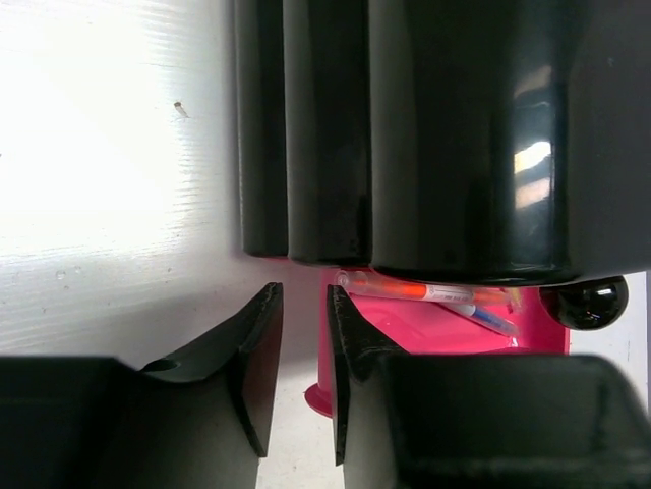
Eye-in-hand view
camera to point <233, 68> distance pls I'd estimate 23.9 cm.
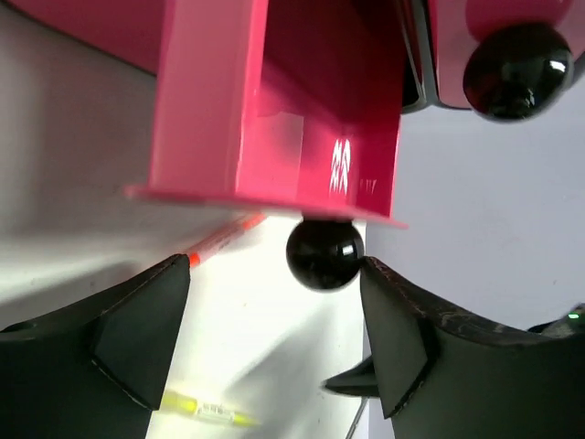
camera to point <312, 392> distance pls I'd estimate 40.2 cm.
